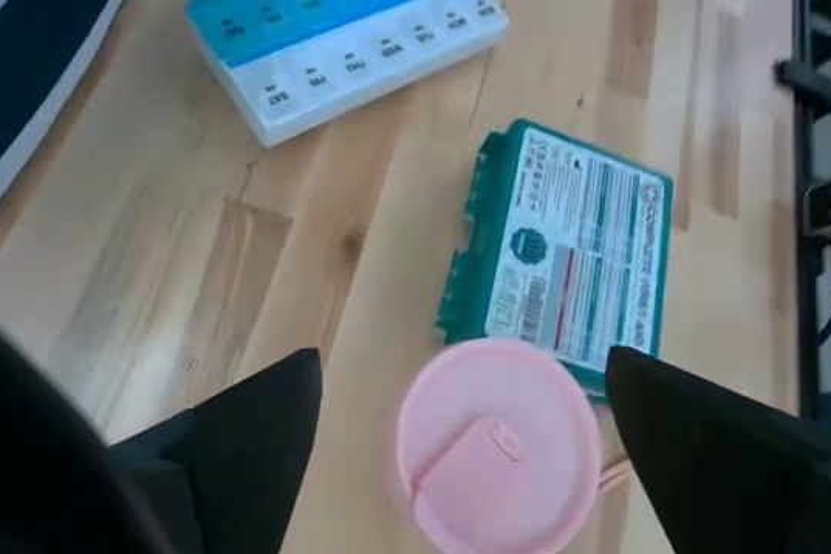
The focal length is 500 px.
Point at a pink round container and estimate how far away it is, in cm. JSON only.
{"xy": [497, 427], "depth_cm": 20.5}
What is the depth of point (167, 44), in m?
0.309
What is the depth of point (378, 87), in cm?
30.9
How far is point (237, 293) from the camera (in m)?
0.277
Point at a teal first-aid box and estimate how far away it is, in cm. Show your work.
Position in the image: (559, 271)
Opposite edges: (472, 225), (661, 298)
Size in pixels = √((661 − 472)² + (298 − 225)²) = 203 px
Real size ≈ 11.7 cm
Distance = focal length × real size ÷ size in pixels = 500 × 11.7 ÷ 203 = 28.8 cm
